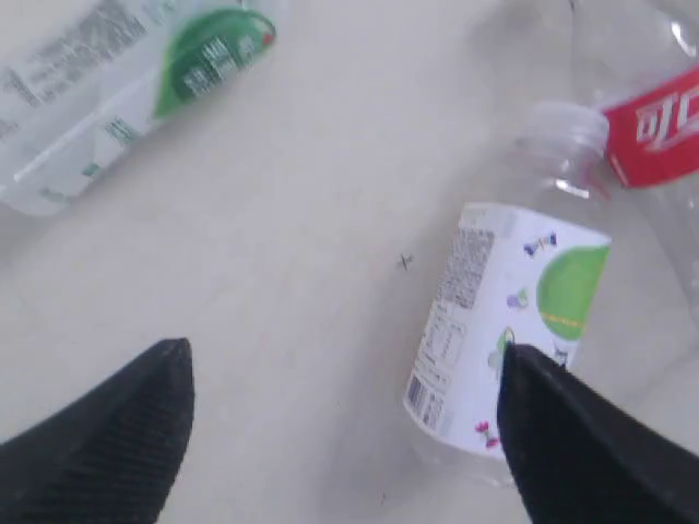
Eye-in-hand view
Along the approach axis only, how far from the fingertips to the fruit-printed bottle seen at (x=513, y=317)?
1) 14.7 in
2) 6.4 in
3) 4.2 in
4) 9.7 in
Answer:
3
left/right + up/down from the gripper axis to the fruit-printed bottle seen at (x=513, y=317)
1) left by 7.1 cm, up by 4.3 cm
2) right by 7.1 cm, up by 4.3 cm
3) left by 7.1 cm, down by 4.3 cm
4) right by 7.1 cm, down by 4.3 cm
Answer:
4
